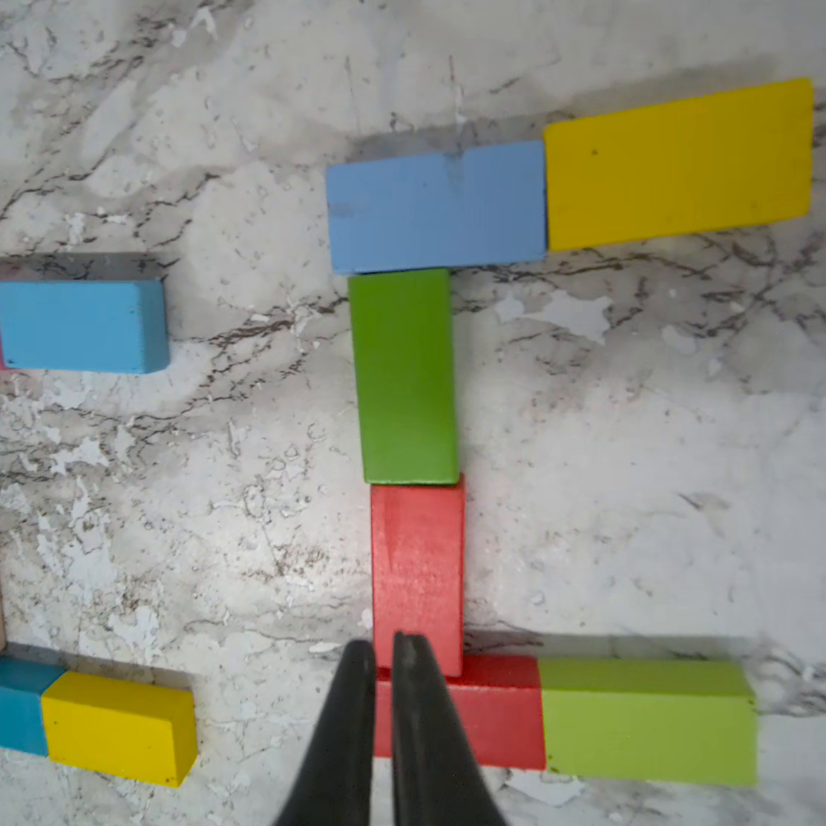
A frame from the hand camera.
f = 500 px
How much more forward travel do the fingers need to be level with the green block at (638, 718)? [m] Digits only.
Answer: 0.033
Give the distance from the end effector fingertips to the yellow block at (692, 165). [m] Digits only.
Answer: 0.132
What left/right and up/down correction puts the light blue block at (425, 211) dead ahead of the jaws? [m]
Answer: 0.014 right / 0.066 up
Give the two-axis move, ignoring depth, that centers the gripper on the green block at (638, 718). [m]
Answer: 0.081 right / 0.066 down
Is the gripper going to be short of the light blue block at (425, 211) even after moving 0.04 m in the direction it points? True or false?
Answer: True.
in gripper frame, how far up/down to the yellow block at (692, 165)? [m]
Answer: 0.078 up
